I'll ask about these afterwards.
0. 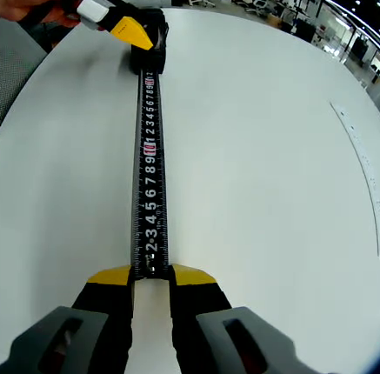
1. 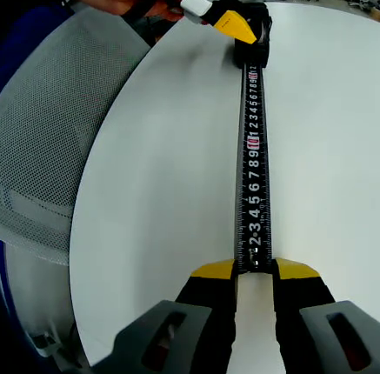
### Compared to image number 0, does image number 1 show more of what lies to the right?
No

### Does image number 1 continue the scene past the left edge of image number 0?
Yes

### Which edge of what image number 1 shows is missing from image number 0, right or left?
Left

